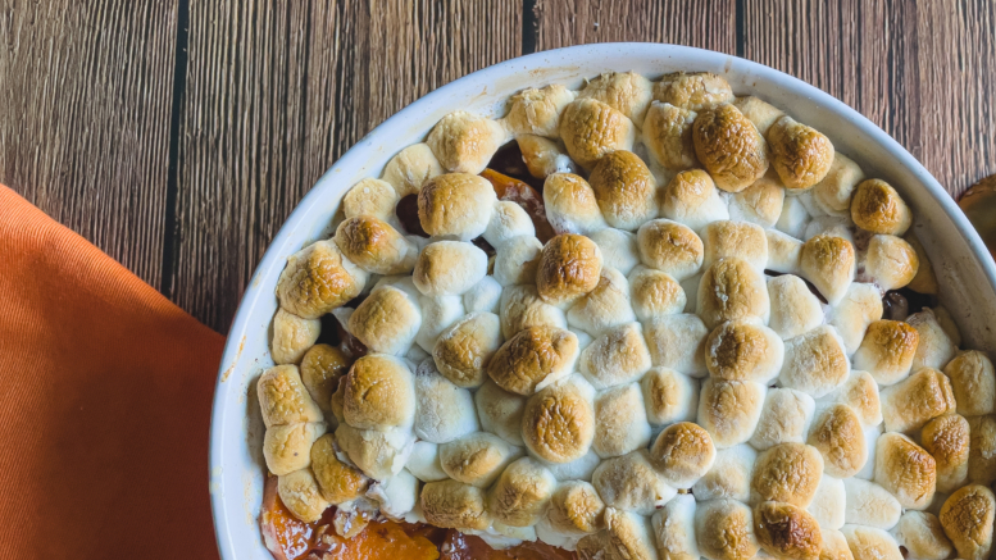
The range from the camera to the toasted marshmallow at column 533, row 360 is 32 cm.
